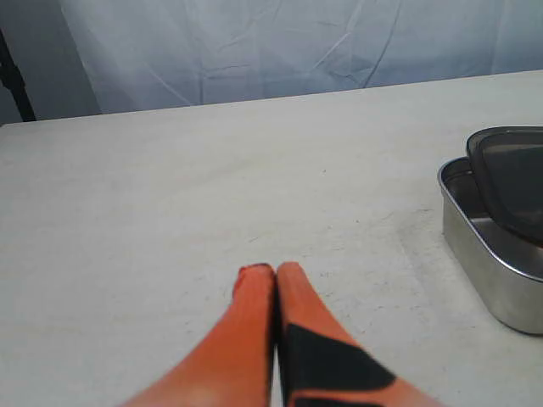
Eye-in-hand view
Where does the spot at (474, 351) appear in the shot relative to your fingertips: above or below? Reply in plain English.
The spot at (474, 351) appears below the fingertips in the shot.
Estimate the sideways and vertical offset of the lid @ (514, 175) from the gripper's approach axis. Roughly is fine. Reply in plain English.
The sideways and vertical offset from the gripper's axis to the lid @ (514, 175) is 18 centimetres to the right and 3 centimetres down.
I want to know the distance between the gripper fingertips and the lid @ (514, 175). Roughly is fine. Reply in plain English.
The lid @ (514, 175) is 27 centimetres away.
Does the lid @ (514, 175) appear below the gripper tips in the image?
No.
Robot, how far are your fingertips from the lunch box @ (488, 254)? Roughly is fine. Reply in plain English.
Around 21 centimetres, I'd say.
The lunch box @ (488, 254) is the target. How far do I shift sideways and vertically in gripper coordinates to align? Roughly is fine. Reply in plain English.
It's 14 centimetres to the right and 7 centimetres down in the gripper's frame.
